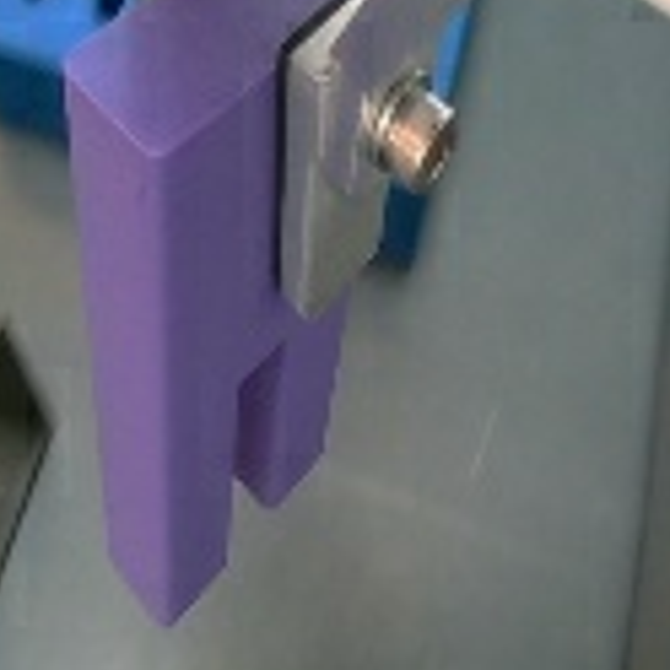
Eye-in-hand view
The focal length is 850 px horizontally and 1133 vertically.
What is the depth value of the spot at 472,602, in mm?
351 millimeters
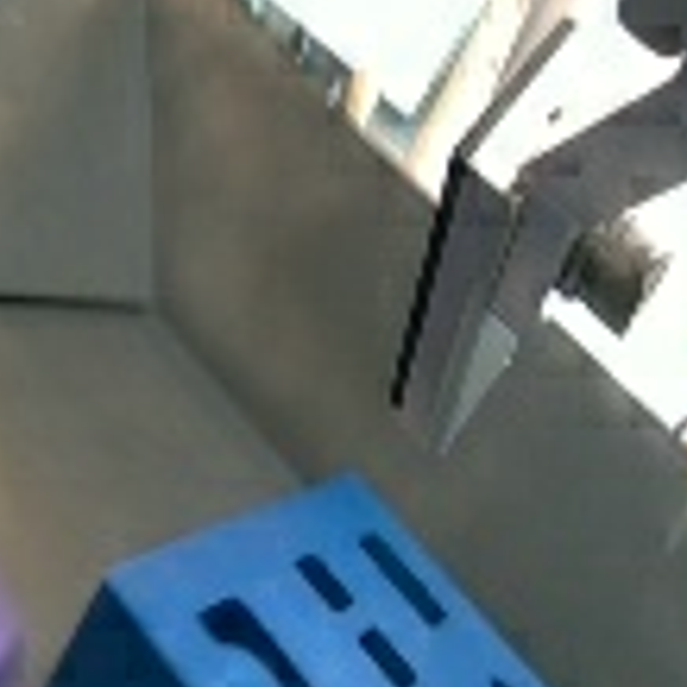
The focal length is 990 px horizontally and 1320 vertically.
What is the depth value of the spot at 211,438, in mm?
557 millimeters
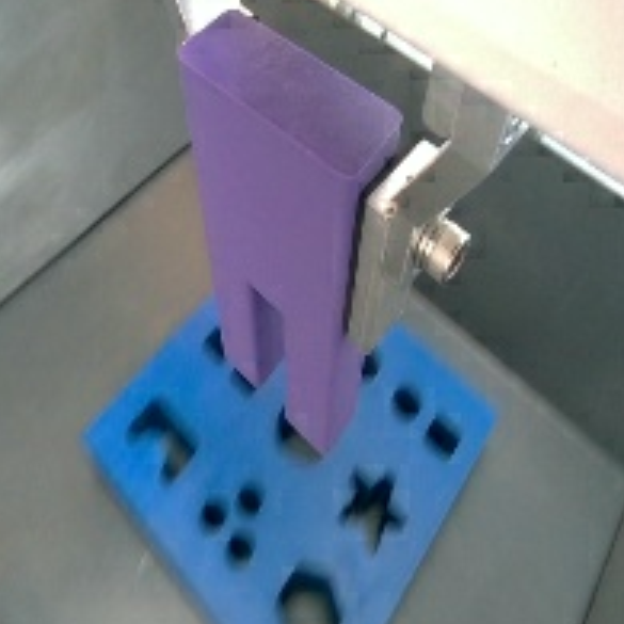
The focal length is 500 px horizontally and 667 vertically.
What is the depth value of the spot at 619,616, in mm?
365 millimeters
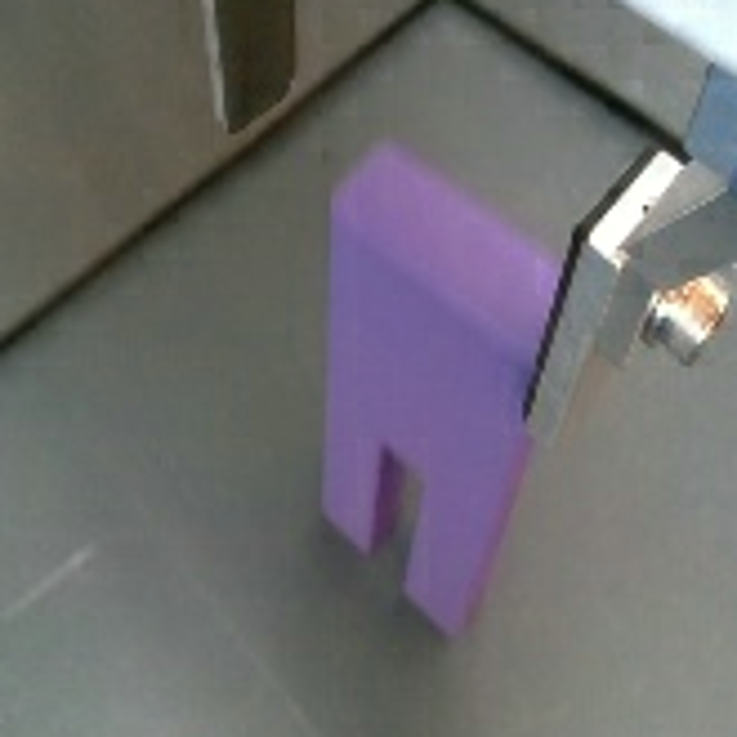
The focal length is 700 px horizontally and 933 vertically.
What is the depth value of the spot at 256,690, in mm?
199 millimeters
